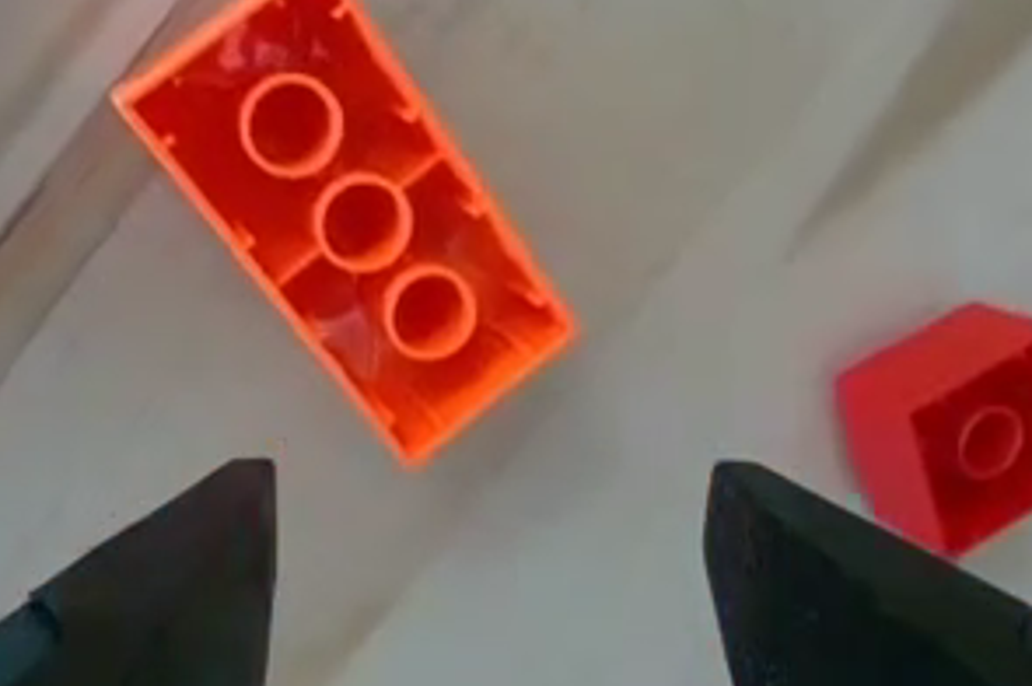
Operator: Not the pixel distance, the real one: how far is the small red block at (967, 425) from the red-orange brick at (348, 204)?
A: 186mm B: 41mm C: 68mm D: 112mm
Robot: D
